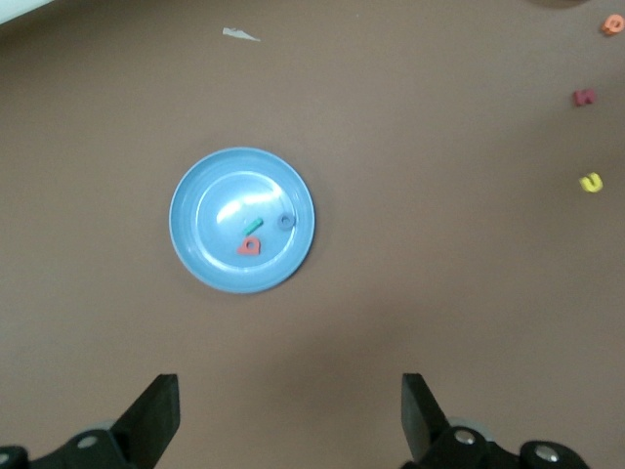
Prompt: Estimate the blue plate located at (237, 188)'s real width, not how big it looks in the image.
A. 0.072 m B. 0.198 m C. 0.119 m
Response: B

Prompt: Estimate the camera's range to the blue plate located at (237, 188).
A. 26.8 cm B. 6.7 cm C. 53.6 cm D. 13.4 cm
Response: C

